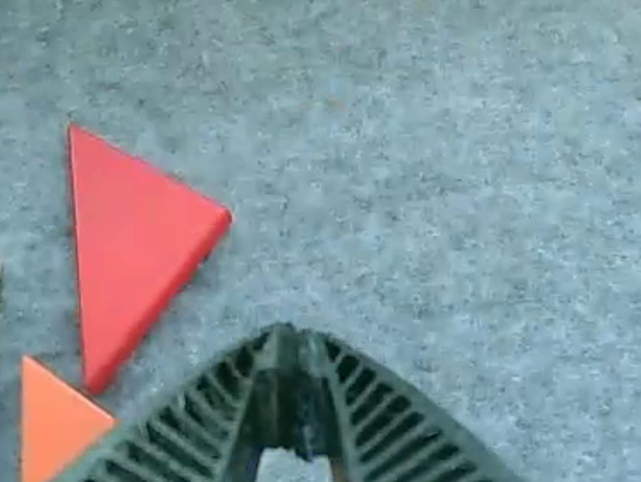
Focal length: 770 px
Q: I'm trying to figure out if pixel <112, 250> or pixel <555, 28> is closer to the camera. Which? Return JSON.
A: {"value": "pixel <112, 250>"}
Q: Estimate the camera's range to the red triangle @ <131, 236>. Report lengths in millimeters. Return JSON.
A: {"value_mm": 244}
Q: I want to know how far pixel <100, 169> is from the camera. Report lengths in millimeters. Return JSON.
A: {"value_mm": 257}
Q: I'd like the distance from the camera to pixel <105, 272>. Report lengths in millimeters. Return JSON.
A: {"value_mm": 238}
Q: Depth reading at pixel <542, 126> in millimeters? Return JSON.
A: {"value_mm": 265}
